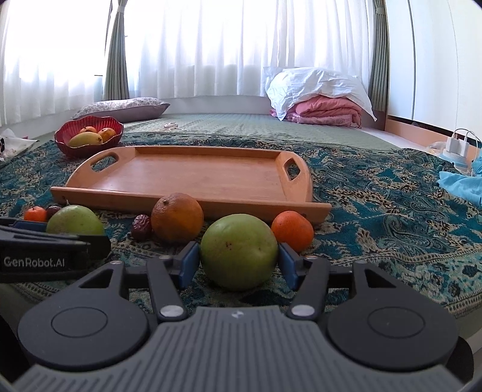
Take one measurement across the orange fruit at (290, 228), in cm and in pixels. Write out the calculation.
Physical span ~ 3.9 cm
Edges: (274, 219), (312, 240)
Span in pixels = sqrt((312 - 274)**2 + (240 - 219)**2) = 43 px
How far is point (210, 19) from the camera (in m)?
1.389
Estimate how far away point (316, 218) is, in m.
0.236
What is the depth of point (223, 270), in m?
0.120
